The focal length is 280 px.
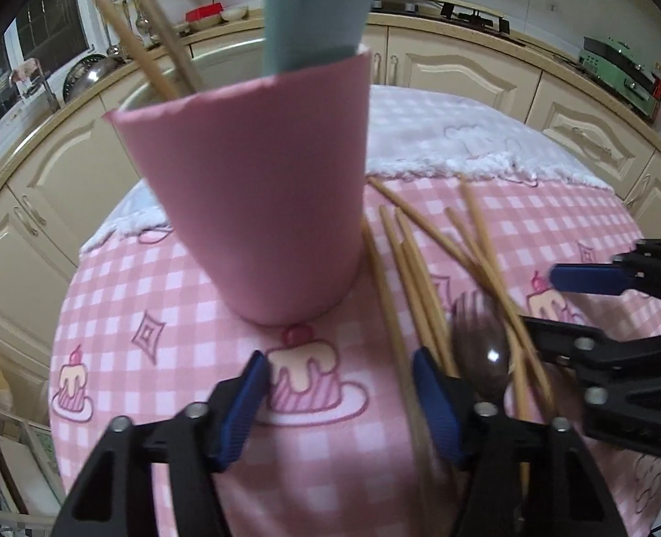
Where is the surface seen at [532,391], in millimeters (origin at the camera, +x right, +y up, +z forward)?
(100, -60, 102)

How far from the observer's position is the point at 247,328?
0.132 meters

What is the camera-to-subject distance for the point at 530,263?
5.67 inches

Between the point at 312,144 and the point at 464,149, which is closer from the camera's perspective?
the point at 312,144

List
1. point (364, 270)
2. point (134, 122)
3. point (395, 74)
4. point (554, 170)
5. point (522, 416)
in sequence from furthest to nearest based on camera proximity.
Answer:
1. point (395, 74)
2. point (554, 170)
3. point (364, 270)
4. point (522, 416)
5. point (134, 122)

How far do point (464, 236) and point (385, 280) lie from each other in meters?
0.060

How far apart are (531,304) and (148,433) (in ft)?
0.615

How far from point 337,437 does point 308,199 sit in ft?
0.306

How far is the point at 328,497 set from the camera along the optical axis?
86mm

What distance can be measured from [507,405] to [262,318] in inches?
4.91

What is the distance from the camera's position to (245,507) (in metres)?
0.082

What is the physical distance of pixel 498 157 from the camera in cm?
19.3

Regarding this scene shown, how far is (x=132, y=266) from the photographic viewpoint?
159 millimetres

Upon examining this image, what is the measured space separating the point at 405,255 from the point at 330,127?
101 mm

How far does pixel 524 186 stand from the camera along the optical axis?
0.610 ft

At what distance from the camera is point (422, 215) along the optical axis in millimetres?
165

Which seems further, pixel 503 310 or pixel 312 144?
pixel 503 310

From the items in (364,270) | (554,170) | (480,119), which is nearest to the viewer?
(364,270)

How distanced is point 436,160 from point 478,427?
0.611 feet

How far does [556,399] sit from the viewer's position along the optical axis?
0.097 m

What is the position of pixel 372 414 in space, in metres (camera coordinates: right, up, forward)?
(0.018, -0.062, 0.106)

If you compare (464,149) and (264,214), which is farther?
(464,149)

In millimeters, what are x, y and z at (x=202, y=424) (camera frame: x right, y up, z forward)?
(-39, -46, 67)
